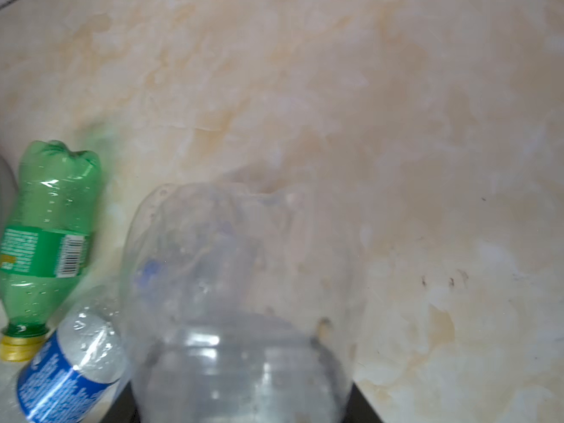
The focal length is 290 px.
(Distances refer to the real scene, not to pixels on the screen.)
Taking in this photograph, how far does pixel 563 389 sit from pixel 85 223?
1.064ft

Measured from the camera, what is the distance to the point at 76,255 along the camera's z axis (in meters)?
0.214

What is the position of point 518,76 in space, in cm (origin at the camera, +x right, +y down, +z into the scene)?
(15.2, -8.4, 21.0)

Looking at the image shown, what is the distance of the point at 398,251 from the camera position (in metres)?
0.206

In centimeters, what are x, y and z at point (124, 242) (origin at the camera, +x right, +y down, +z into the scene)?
(-14.1, 2.5, 23.9)

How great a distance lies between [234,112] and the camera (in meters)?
0.239

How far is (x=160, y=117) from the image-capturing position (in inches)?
9.83

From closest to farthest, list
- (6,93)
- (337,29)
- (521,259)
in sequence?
1. (521,259)
2. (337,29)
3. (6,93)

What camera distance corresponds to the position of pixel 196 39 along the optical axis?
255 mm

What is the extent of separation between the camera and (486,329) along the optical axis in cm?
19.4

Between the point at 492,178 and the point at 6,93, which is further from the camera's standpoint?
the point at 6,93

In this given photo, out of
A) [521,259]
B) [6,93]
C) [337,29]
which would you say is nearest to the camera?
[521,259]

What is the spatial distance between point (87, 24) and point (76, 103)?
0.303 feet

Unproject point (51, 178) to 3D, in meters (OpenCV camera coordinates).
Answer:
(-0.185, -0.024, 0.204)

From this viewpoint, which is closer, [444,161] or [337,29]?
[444,161]

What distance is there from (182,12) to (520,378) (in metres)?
0.362

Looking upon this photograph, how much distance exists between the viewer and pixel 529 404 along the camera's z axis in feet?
0.613

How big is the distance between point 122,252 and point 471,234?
26.0cm

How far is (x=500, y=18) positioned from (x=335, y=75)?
0.366 ft

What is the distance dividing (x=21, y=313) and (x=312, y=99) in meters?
0.272

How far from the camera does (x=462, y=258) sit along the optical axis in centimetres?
20.0

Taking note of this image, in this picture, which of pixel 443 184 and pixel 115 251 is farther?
pixel 115 251

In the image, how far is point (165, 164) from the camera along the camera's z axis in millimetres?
242
